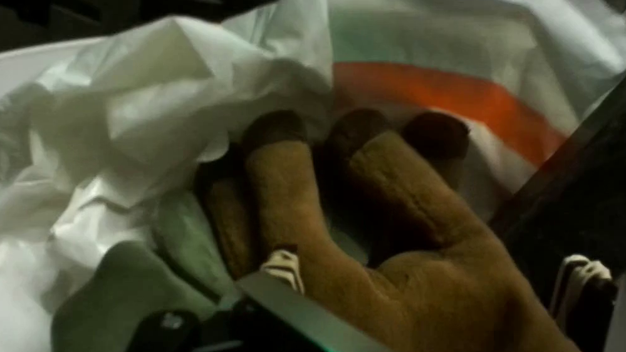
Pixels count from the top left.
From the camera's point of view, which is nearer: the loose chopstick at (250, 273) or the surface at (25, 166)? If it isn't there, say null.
null
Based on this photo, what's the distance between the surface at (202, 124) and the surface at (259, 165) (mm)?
~33 mm
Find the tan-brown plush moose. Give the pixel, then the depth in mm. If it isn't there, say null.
(428, 289), 145 mm
